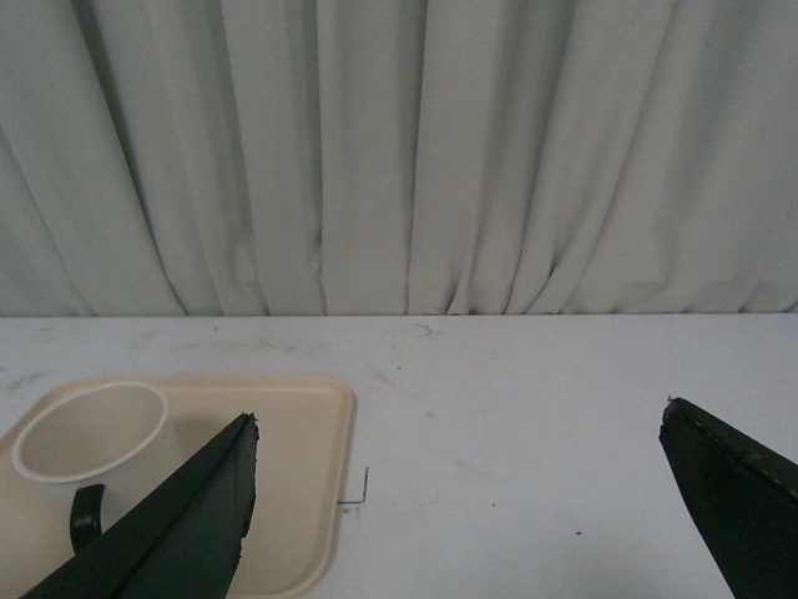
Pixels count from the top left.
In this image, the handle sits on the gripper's left.
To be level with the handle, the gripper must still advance 4.6 inches.
